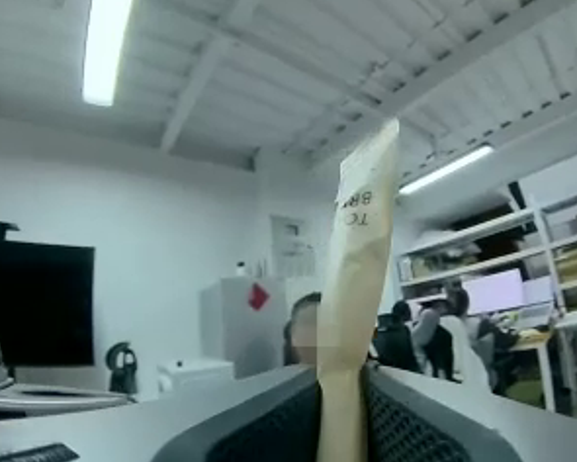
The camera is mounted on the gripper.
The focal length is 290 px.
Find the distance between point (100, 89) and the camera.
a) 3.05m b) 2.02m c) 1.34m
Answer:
b
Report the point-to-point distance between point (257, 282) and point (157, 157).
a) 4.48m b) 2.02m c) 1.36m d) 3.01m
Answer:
b
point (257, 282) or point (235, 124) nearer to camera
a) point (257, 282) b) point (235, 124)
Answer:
a
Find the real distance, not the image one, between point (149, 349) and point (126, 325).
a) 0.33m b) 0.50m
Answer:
a
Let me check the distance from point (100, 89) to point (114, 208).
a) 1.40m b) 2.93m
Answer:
a
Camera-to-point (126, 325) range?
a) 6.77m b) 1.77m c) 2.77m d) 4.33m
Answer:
c
